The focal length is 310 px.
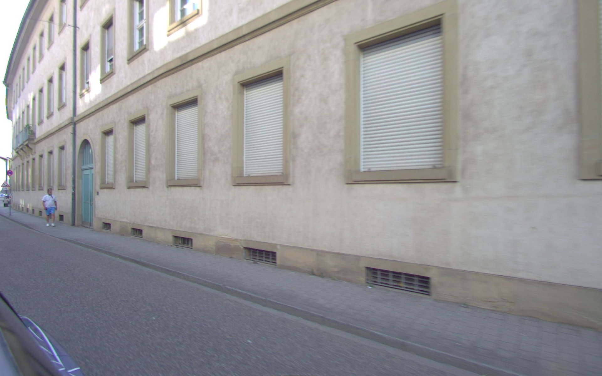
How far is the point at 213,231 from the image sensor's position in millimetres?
7373

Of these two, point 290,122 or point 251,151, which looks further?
point 251,151

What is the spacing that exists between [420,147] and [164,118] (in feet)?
23.7

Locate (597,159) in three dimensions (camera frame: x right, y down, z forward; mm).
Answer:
(3128, -276, 3245)

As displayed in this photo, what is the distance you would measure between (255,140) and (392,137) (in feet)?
10.1

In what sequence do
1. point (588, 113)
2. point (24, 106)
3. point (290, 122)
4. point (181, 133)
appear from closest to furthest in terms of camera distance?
1. point (588, 113)
2. point (290, 122)
3. point (181, 133)
4. point (24, 106)

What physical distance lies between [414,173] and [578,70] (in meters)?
2.01

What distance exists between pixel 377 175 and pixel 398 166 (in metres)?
0.35

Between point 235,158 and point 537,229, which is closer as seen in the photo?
point 537,229

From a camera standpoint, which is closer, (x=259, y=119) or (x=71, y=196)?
(x=259, y=119)

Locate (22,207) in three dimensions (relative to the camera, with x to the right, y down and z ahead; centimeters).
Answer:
(-2254, 163, 2573)

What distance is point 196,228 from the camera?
307 inches

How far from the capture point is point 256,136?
6757 mm

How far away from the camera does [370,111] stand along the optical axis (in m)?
5.10

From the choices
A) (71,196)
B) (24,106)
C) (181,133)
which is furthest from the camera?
(24,106)

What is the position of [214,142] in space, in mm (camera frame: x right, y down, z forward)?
(-1925, -1022, 7386)

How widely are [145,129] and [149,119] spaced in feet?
1.17

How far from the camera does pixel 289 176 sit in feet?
19.4

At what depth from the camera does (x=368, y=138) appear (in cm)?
508

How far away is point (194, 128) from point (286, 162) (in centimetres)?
353

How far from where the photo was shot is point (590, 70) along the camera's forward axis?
3307mm

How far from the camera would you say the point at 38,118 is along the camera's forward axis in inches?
814

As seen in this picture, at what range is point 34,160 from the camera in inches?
893
